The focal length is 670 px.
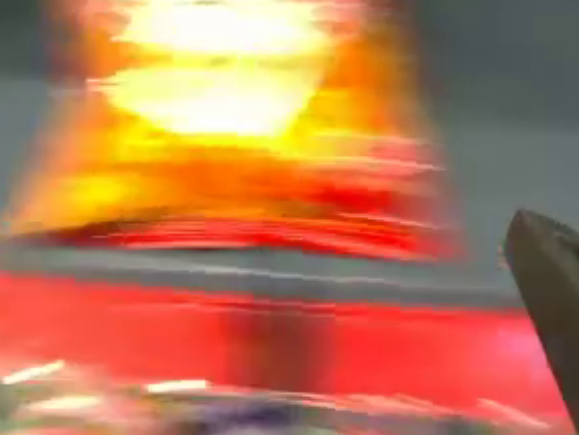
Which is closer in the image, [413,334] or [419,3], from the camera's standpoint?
[413,334]

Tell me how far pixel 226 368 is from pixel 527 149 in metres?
0.175

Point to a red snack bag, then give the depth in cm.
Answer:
[226, 84], 22.5 cm

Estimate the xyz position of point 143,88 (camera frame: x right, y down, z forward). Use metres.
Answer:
(-0.050, -0.044, 0.229)

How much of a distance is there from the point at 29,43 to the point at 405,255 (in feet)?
0.811

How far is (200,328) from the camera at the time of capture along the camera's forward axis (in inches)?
9.40

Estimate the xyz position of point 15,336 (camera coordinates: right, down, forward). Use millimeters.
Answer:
(-105, 45, 245)

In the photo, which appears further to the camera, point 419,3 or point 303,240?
point 419,3

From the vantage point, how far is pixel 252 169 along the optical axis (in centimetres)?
22.9

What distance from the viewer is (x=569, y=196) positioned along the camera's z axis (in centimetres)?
29.8

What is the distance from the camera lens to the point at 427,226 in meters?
0.253

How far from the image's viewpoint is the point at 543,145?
0.327 metres

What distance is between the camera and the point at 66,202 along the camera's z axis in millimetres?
236

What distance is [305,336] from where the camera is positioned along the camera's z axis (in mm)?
239

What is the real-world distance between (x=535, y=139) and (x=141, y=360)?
208mm

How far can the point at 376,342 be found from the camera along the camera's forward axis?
0.779 ft

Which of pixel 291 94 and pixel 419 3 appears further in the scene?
pixel 419 3

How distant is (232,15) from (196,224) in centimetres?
7.3
